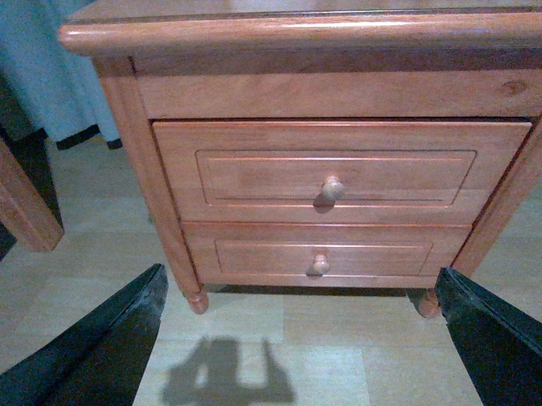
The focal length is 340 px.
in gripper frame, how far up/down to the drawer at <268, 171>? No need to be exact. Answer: 0.08 meters down.
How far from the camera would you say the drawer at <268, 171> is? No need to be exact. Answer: 0.37 meters.
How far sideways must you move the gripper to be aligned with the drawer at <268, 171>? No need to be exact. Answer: 0.01 meters to the left.
